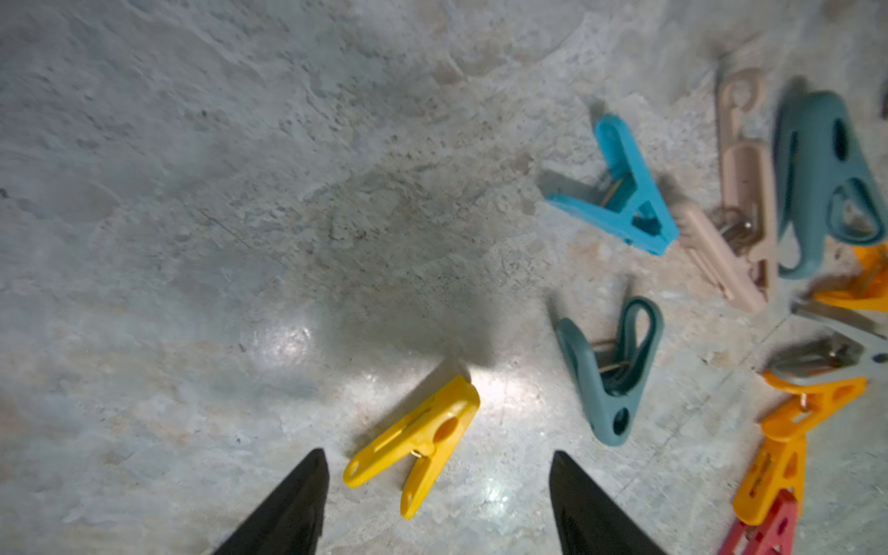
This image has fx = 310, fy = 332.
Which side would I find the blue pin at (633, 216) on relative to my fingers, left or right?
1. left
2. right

2. right

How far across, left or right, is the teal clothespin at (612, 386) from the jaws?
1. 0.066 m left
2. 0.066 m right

2. 0.066 m right

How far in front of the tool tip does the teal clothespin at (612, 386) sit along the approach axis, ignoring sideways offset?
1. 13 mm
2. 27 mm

2. 27 mm

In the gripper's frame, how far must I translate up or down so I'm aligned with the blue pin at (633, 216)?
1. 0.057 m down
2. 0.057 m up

2. 0.057 m up

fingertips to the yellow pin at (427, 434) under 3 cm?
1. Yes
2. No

1. Yes

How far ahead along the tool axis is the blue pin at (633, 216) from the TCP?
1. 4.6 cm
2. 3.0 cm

1. 4.6 cm

